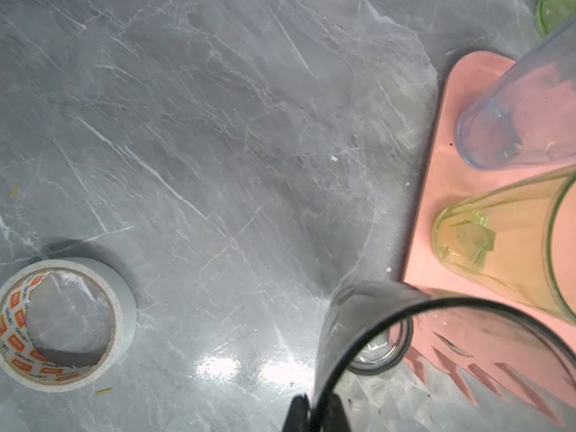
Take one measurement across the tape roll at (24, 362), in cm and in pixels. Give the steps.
Physical size ≈ 9.1 cm
Edge pixels: (57, 259), (68, 390)
Size in pixels = √((68 − 57)² + (390 − 259)²) = 131 px
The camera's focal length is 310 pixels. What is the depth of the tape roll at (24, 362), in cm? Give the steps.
Distance from the camera = focal length × physical size / size in pixels = 310 × 9.1 / 131 = 21.5 cm
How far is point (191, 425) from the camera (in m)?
0.27
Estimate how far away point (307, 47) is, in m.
0.27
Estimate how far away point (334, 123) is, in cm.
27.4
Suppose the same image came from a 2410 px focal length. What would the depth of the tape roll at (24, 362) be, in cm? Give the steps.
Distance from the camera = focal length × physical size / size in pixels = 2410 × 9.1 / 131 = 167.4 cm
